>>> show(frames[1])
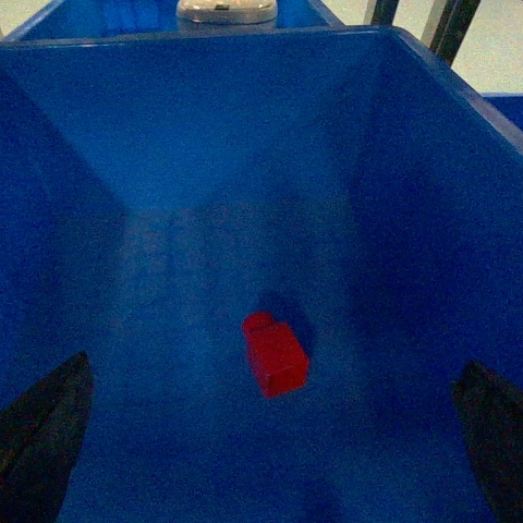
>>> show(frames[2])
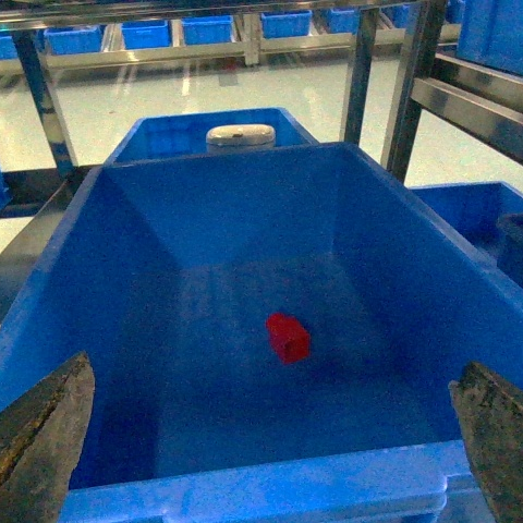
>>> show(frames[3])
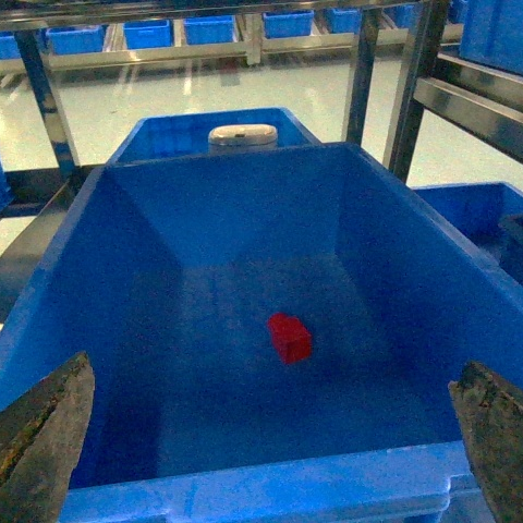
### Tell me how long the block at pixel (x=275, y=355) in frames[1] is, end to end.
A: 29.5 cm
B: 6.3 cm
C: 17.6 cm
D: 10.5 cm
B

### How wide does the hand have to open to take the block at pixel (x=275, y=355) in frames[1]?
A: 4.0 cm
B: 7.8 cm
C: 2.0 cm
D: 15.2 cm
A

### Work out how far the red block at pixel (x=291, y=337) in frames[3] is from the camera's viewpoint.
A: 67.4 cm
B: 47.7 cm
B

